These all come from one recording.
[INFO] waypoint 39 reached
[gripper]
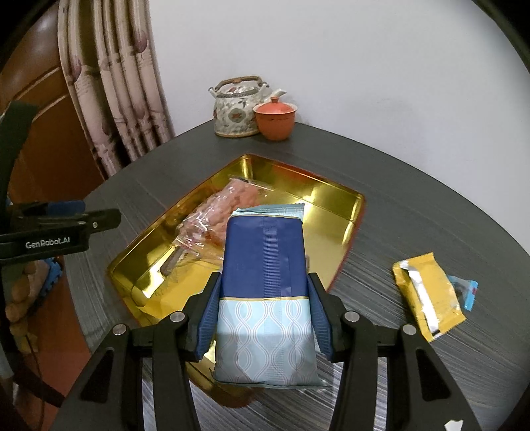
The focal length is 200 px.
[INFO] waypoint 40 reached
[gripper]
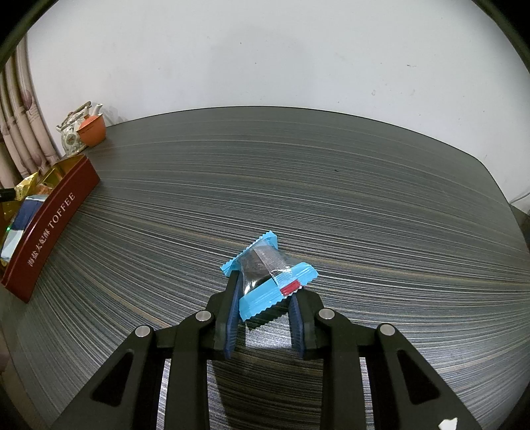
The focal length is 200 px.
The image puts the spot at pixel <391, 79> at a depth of two hundred thirty-three millimetres.
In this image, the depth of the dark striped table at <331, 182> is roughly one hundred ninety-five millimetres.
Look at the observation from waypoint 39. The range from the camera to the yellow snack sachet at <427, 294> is one hundred forty-nine millimetres.
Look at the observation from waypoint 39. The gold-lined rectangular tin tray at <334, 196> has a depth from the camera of two hundred thirty-two millimetres.
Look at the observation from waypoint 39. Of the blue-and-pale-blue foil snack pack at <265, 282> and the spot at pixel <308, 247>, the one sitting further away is the spot at pixel <308, 247>.
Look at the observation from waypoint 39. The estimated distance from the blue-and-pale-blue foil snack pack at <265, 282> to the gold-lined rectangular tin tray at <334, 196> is one hundred sixty-seven millimetres.
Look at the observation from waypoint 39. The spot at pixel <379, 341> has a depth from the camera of sixty-one millimetres.
